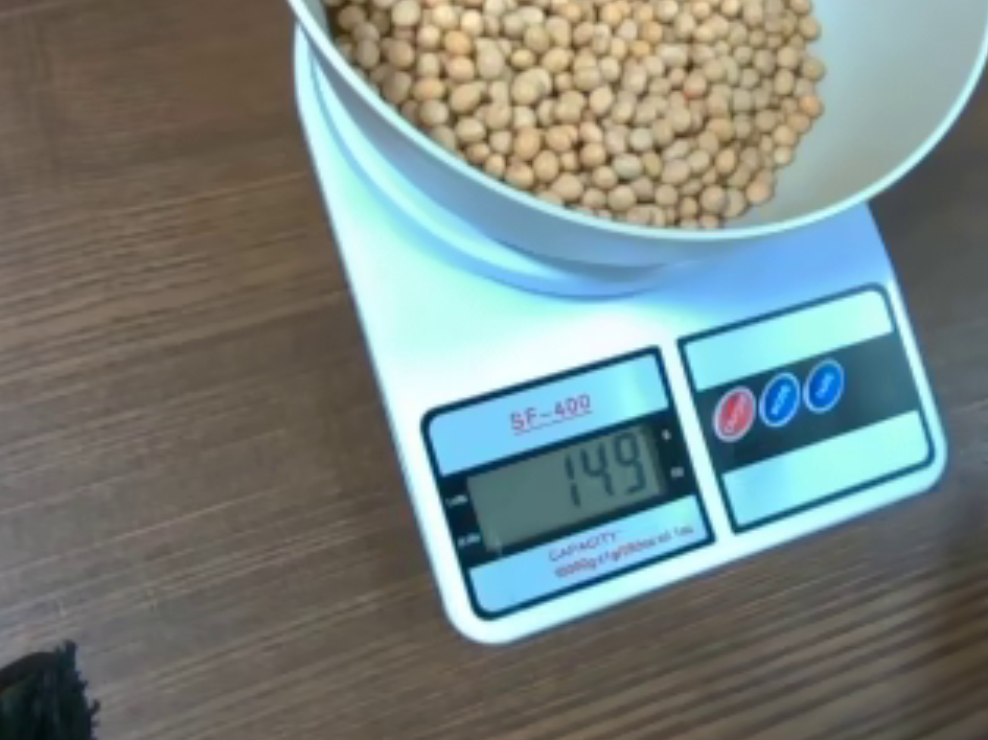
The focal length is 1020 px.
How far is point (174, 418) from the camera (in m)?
0.265
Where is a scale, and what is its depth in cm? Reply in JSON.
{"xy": [657, 418], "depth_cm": 27.5}
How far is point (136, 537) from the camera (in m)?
0.256
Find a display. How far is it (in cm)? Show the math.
Pixel: (544, 493)
Opposite edges: (479, 515), (654, 456)
Apparent size = sqrt((654 - 479)^2 + (515 - 456)^2) = 185 px
Real size ≈ 4.9 cm
Depth = focal length * real size / apparent size = 1020 * 4.9 / 185 = 27.0 cm
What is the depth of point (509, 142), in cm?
23.5
